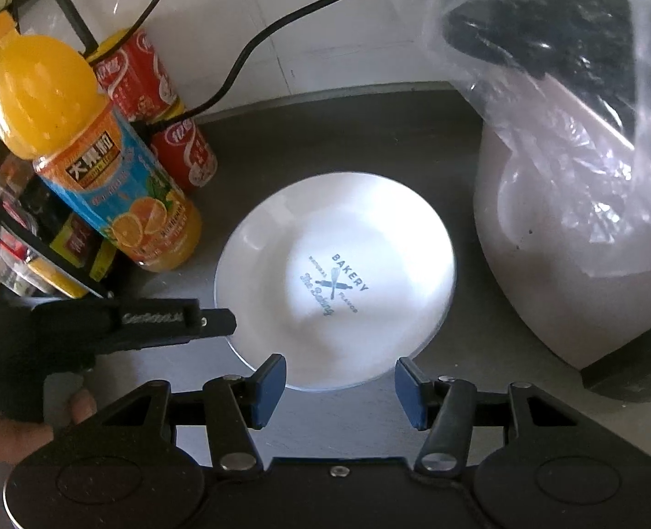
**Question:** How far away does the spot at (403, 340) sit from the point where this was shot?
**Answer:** 21.3 centimeters.

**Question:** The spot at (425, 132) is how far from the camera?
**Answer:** 32.6 centimeters.

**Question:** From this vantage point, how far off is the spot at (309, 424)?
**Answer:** 22.1 centimeters.

